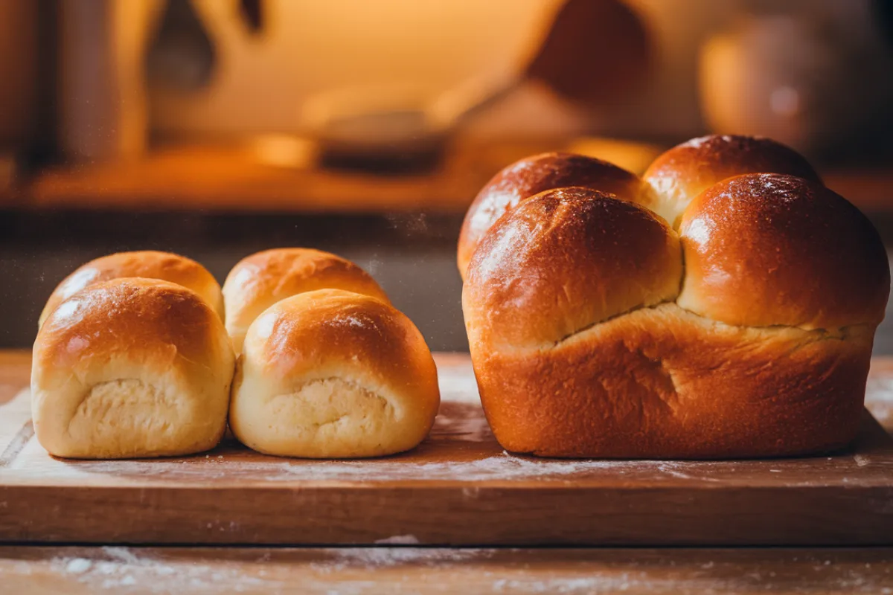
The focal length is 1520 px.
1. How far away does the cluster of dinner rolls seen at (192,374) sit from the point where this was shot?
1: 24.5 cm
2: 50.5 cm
2
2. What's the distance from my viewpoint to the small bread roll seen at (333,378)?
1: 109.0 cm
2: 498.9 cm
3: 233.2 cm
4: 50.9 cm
4
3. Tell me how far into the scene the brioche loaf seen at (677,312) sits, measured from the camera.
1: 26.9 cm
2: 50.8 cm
2
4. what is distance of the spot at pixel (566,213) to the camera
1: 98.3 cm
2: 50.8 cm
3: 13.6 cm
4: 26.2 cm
2
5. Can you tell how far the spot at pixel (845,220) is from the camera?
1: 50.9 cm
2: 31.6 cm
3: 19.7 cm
1
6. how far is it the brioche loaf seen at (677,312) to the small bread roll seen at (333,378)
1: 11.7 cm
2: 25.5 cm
1
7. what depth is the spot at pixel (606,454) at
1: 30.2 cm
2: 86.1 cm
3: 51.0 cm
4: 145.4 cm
3
